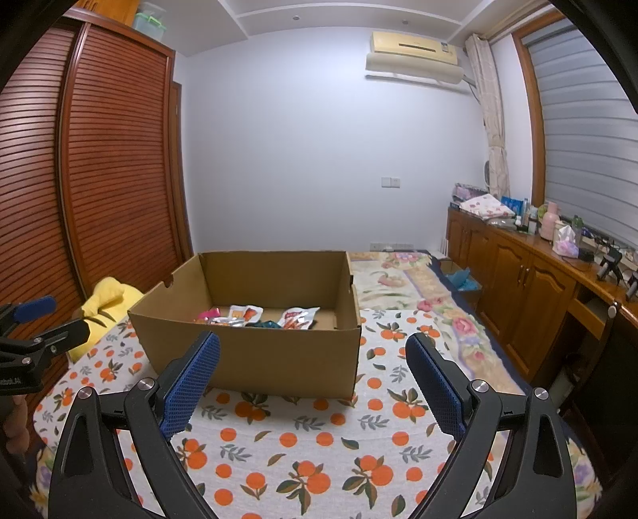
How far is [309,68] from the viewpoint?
1.625 m

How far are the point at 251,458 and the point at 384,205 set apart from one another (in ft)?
6.957

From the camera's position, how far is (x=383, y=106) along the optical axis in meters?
1.721

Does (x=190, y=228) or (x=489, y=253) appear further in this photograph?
(x=190, y=228)

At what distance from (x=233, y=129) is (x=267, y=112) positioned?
343 mm

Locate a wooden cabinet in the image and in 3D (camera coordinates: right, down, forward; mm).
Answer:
(514,290), at (1187, 151, 1073)

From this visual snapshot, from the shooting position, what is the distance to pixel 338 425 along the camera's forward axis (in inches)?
9.70

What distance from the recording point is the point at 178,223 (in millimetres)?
1277

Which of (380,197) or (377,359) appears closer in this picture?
(377,359)

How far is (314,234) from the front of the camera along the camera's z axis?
7.237 feet

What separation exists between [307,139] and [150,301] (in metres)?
1.941

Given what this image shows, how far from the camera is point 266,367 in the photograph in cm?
26.6

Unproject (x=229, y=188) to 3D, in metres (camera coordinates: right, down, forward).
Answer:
(-0.765, -0.699, 2.084)

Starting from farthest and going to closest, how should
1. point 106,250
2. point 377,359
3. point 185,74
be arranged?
point 185,74
point 106,250
point 377,359

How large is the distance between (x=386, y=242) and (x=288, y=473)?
7.132ft

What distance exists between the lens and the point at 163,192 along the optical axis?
1116 millimetres

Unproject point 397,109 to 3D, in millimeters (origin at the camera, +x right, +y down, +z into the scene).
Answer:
(733, -1334, 1719)

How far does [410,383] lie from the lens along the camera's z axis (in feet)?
0.975
